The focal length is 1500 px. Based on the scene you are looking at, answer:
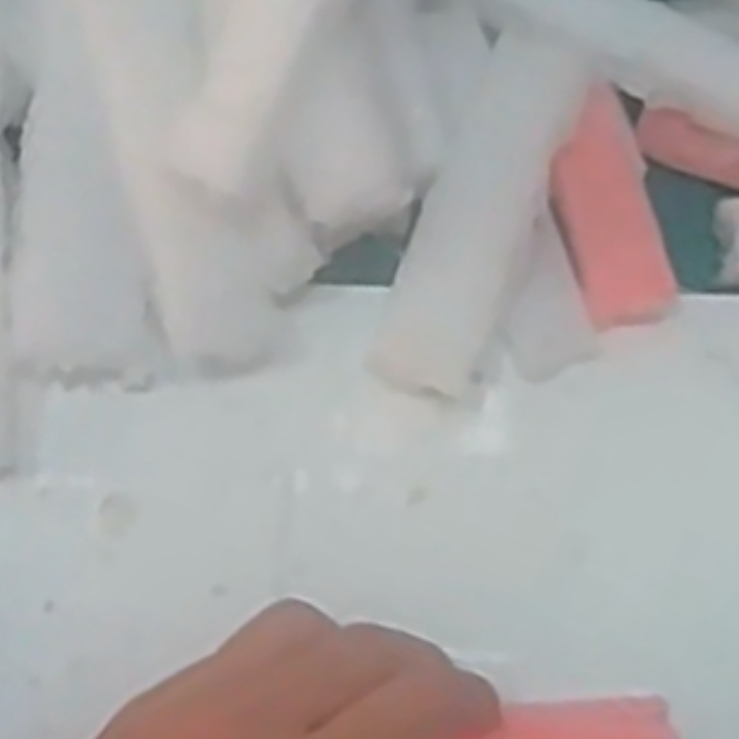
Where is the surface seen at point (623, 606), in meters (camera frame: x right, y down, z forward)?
(0.075, 0.070, 0.449)

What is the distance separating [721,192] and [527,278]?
89 millimetres

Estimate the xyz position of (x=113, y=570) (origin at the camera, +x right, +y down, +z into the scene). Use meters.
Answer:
(-0.077, 0.060, 0.448)

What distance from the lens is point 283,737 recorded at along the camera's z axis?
350 mm

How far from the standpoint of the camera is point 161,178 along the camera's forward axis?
0.457m

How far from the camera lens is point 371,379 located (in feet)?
1.593

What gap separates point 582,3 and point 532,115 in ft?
0.246

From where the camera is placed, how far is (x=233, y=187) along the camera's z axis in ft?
1.466

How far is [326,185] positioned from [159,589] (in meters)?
0.131

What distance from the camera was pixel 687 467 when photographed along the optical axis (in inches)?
18.58

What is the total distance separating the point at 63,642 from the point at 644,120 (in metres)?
0.272

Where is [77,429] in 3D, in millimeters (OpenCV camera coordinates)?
(-93, 19, 473)

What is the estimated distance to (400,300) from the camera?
47.7 centimetres

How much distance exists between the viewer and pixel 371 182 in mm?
456

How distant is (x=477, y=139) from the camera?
490 mm

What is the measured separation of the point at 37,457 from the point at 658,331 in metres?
0.205

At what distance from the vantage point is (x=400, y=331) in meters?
0.478
